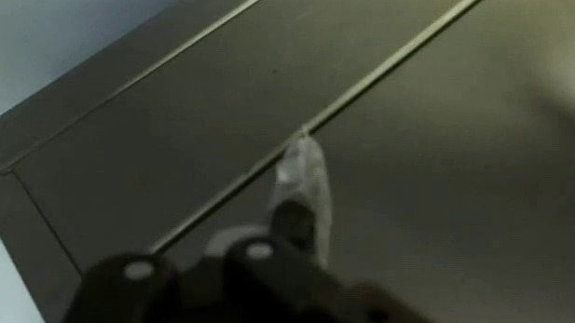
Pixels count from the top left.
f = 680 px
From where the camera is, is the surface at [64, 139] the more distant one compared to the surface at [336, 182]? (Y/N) Y
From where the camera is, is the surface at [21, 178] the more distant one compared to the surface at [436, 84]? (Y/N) Y
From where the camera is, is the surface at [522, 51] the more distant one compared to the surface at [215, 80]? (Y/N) N
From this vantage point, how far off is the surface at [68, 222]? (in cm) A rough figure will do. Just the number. 24
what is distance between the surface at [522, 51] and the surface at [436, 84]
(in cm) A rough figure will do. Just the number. 3
